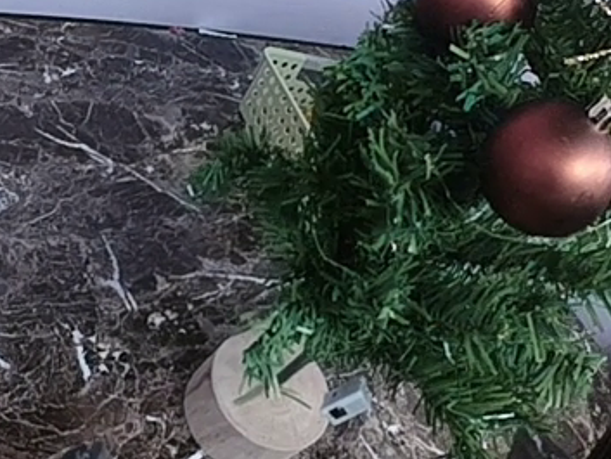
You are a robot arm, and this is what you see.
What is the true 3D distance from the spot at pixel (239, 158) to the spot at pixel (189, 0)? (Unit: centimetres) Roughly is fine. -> 53 cm
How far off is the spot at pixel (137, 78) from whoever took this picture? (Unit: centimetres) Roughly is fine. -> 61 cm
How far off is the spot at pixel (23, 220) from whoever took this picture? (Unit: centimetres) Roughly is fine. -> 43 cm
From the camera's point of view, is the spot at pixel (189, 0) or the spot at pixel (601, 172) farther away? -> the spot at pixel (189, 0)
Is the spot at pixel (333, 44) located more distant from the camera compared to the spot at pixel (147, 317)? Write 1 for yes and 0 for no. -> 1
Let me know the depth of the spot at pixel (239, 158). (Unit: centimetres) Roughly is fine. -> 29 cm
